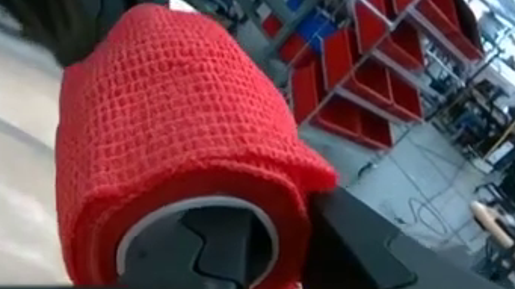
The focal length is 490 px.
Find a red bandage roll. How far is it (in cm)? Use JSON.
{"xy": [175, 129], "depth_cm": 8.5}
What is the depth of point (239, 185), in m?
0.080
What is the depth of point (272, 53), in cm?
359.7
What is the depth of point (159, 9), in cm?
12.2
